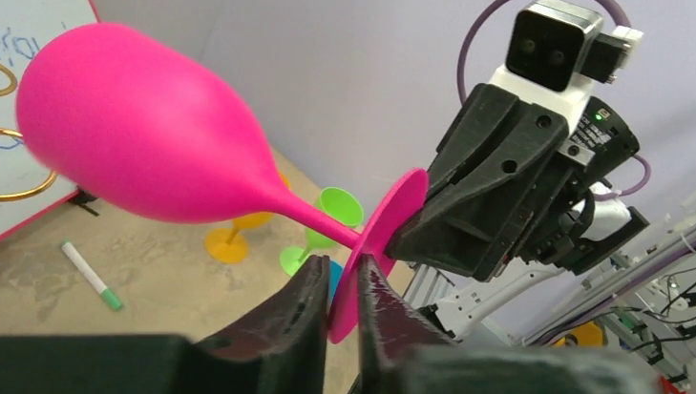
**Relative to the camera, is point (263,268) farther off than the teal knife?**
No teal knife in view

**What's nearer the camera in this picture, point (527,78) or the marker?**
Point (527,78)

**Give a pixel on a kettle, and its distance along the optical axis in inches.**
Not in this picture

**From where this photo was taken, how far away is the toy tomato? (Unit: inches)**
Not in frame

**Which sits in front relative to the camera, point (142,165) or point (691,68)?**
Point (142,165)

